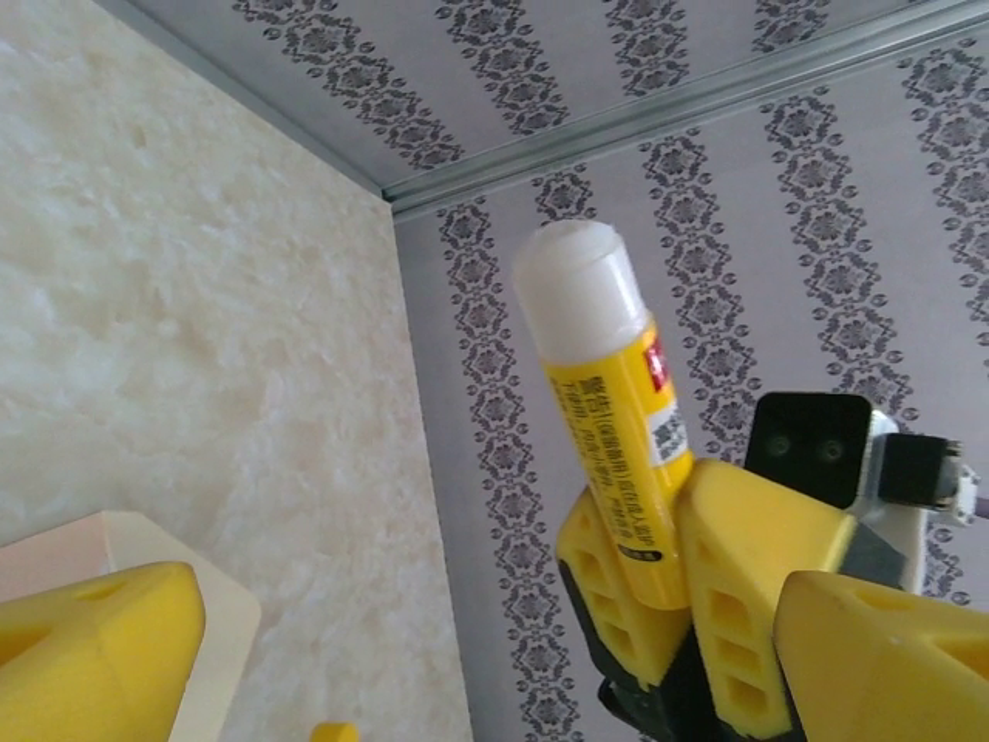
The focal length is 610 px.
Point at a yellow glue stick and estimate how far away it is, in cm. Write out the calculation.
Pixel: (592, 325)
Edge pixels: (570, 433), (674, 393)
Size in the image = sqrt((674 - 570)^2 + (433 - 393)^2) = 111 px
True size ≈ 2.3 cm
Depth = focal length * true size / size in the image = 610 * 2.3 / 111 = 12.6 cm
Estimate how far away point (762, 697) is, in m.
0.138
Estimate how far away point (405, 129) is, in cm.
67.6
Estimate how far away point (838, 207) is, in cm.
64.1
